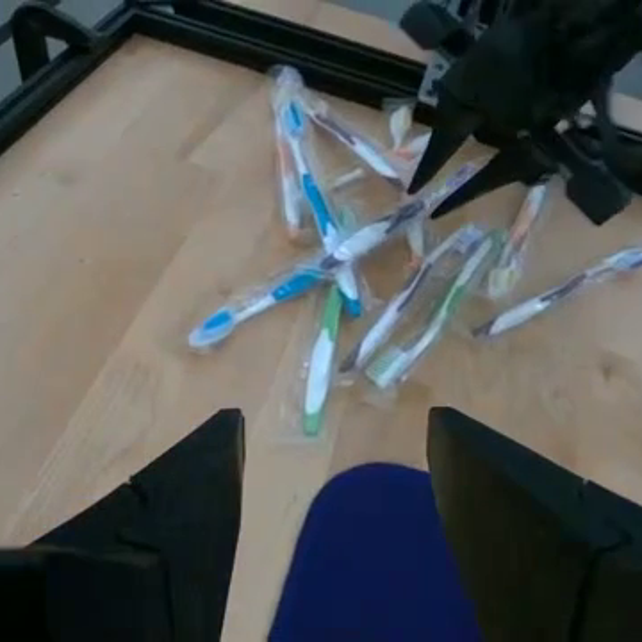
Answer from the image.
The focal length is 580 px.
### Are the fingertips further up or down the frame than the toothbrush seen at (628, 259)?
Down

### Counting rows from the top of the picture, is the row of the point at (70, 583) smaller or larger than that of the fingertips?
Larger

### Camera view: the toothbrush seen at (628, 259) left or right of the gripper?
Right

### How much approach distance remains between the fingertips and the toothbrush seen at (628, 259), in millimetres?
338 millimetres

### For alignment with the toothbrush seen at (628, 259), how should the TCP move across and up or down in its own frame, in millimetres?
258 millimetres to the right, then 47 millimetres down

